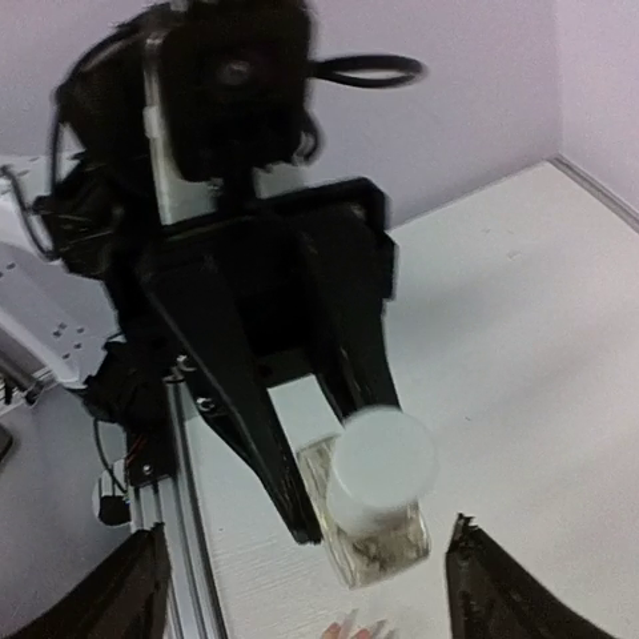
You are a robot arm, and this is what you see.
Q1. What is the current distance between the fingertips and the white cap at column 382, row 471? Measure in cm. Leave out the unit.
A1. 2.7

